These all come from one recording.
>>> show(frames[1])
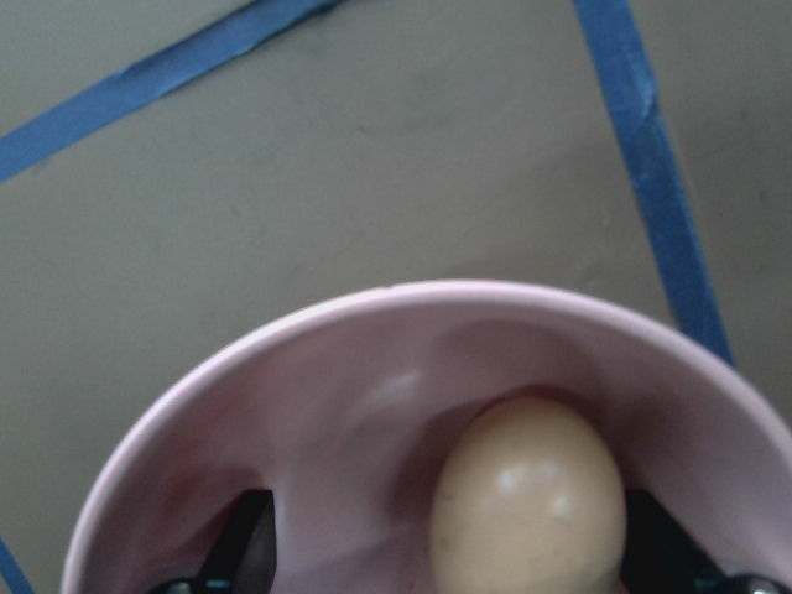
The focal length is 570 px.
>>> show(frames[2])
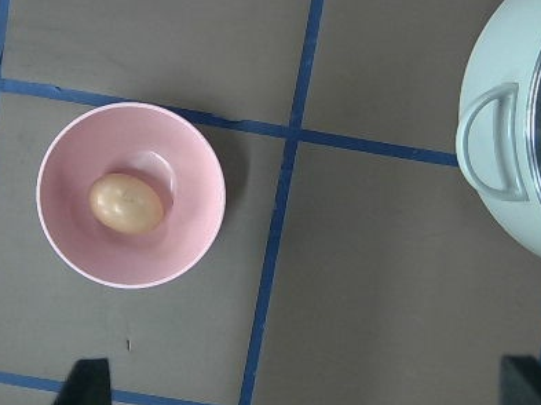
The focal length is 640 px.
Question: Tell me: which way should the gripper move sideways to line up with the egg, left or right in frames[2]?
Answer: left

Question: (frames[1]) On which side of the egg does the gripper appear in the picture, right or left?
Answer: left

